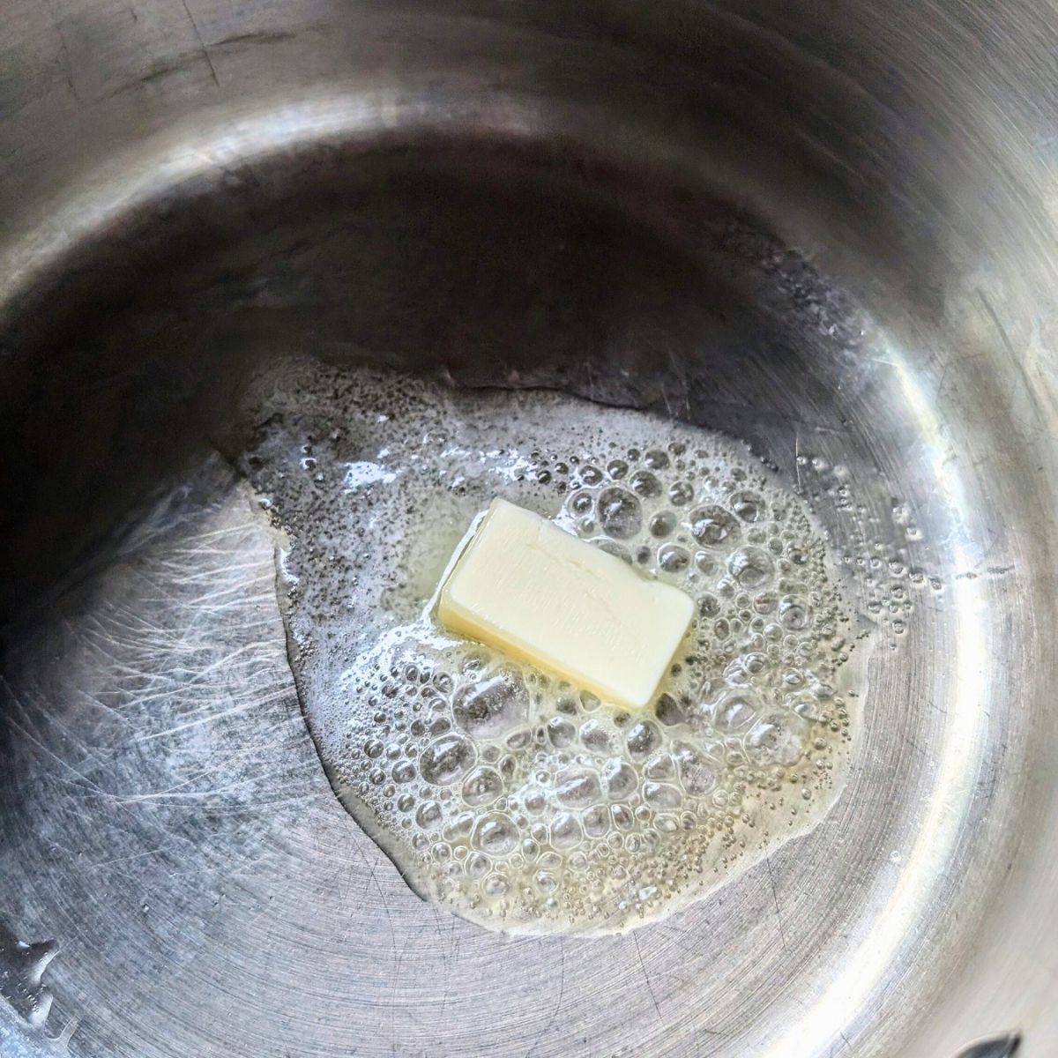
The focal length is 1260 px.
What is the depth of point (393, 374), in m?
0.234
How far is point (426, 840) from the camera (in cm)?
21.5
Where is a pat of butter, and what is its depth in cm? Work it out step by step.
Location: (564, 605)
Opposite edges: (460, 556), (672, 658)
Apparent size = sqrt((672 - 460)^2 + (658 - 556)^2) = 235 px
Actual size ≈ 3.9 cm
Depth = focal length * actual size / apparent size = 1260 * 3.9 / 235 = 20.9 cm
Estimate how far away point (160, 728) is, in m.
0.221
